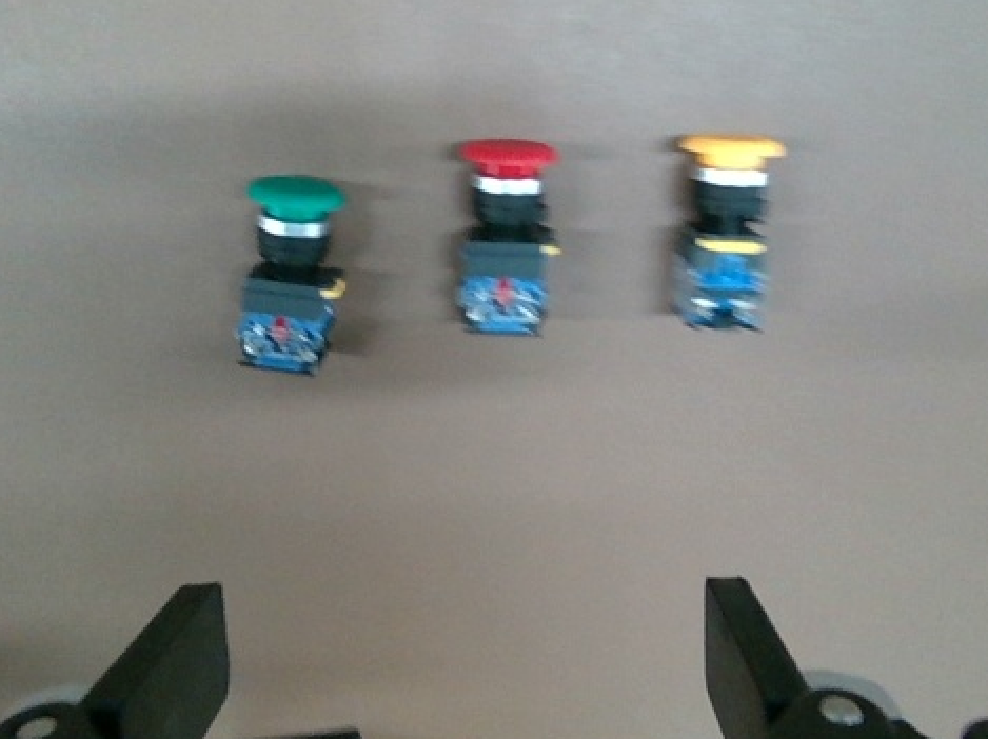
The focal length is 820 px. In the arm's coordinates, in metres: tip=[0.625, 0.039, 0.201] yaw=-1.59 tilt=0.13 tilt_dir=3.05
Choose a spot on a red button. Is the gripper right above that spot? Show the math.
Red button: pixel (502, 156)
Spot straight below the gripper: (492, 335)
Offset right in the image ≈ 0.006 m
Offset up in the image ≈ 0.073 m
Image right, in the arm's axes = (cos(yaw), sin(yaw)) = (cos(-1.59), sin(-1.59)) = (-0.019, -1.000)
Image up, in the arm's axes = (-sin(yaw), cos(yaw)) = (1.000, -0.019)
Move = offset right × image right + offset up × image up = 0.006 × (-0.019, -1.000) + 0.073 × (1.000, -0.019) = (0.073, -0.007) m
Goal = tip + move = (0.625, 0.039) + (0.073, -0.007) = (0.698, 0.032) m
Distance to move = √(0.073² + (-0.007)²) = 0.073 m
Lined up (within 0.02 m)? 0.073 ≥ 0.02, so no
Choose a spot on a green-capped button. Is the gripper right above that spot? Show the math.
Green-capped button: pixel (291, 198)
Spot straight below the gripper: (492, 335)
Offset right in the image ≈ -0.076 m
Offset up in the image ≈ 0.058 m
Image right, in the arm's axes = (cos(yaw), sin(yaw)) = (cos(-1.59), sin(-1.59)) = (-0.019, -1.000)
Image up, in the arm's axes = (-sin(yaw), cos(yaw)) = (1.000, -0.019)
Move = offset right × image right + offset up × image up = -0.076 × (-0.019, -1.000) + 0.058 × (1.000, -0.019) = (0.059, 0.075) m
Goal = tip + move = (0.625, 0.039) + (0.059, 0.075) = (0.684, 0.114) m
Distance to move = √(0.059² + 0.075²) = 0.095 m
Lined up (within 0.02 m)? 0.095 ≥ 0.02, so no
